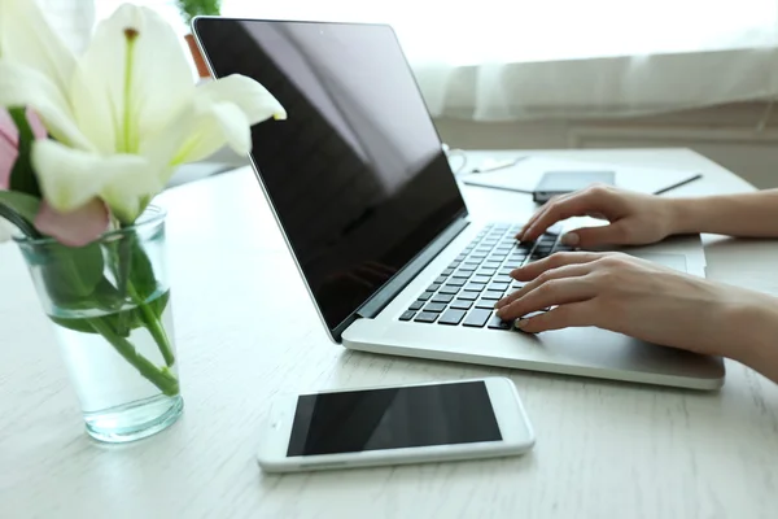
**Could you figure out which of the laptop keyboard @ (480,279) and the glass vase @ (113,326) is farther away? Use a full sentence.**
From the camera's viewpoint, the farther of the laptop keyboard @ (480,279) and the glass vase @ (113,326) is the laptop keyboard.

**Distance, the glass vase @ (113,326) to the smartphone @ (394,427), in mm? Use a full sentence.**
The estimated distance from the smartphone @ (394,427) to the glass vase @ (113,326) is 153 mm.

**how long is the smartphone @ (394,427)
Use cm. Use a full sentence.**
The estimate for the length of the smartphone @ (394,427) is 13.7 cm.

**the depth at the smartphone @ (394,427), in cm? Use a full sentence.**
In this image, the depth of the smartphone @ (394,427) is roughly 53.1 cm.

